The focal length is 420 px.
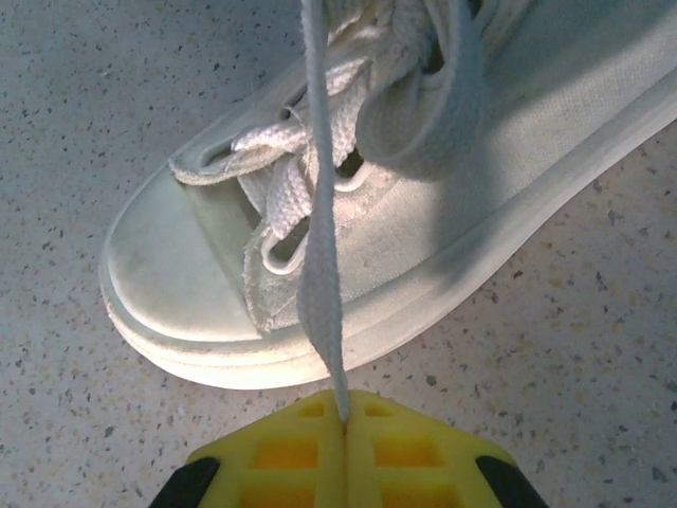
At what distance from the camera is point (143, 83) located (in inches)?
8.47

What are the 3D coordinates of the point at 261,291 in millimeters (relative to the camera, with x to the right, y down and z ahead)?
(-22, 9, 118)

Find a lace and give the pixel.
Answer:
[317,243]

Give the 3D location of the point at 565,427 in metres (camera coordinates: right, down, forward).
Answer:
(0.073, 0.055, 0.132)

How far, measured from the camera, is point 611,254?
0.460ft

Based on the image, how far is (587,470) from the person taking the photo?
0.128 meters

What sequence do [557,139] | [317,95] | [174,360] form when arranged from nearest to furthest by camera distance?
[317,95], [557,139], [174,360]

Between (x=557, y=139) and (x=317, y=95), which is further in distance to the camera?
(x=557, y=139)

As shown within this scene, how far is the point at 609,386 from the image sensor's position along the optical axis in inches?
5.19

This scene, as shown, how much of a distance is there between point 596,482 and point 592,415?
20 mm

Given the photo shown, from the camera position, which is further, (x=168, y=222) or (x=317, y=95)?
(x=168, y=222)

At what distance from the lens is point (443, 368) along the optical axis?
14.6cm

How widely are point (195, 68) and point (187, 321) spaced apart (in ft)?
0.481

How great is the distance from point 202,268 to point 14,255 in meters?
0.156

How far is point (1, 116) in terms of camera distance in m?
0.238

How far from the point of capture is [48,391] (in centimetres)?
18.7

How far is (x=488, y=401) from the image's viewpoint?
140mm
